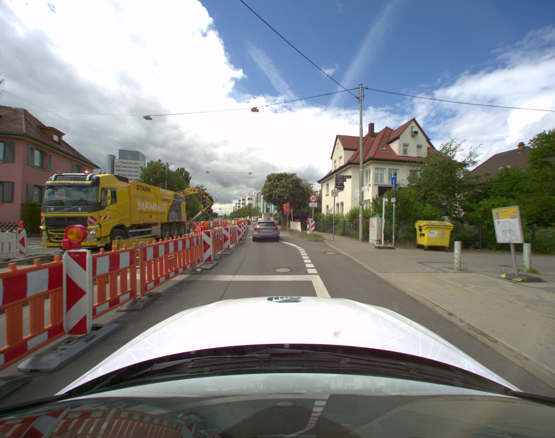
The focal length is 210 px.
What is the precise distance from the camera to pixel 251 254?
8.90 meters

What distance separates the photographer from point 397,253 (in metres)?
8.60

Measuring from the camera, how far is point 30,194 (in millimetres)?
15836

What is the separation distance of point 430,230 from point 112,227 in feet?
49.7

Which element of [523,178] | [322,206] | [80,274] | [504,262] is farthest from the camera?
[322,206]

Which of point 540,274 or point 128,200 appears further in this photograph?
point 128,200

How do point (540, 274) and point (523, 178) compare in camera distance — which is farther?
point (523, 178)

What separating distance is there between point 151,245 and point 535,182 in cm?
2608

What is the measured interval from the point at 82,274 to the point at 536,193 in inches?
1019

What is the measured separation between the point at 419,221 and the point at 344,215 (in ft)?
44.8

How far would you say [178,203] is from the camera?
1695 centimetres

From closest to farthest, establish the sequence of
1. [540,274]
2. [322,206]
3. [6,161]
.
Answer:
[540,274] < [6,161] < [322,206]

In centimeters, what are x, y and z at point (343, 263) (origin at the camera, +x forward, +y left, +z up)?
(696, -210, -153)

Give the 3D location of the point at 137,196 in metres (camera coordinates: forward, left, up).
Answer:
(11.85, 8.21, 1.18)

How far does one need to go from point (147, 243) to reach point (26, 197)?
796 inches

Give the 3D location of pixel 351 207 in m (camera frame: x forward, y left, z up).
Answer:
(22.44, -7.62, 1.07)

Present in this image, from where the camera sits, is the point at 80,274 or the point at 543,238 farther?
the point at 543,238

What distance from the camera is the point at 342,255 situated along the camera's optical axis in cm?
842

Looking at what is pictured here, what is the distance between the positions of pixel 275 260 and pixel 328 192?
24.2 m

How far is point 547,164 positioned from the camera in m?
10.4

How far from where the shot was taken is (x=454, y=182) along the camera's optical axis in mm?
11348

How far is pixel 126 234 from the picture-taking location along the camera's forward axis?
11.0 meters

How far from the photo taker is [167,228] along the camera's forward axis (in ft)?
49.6
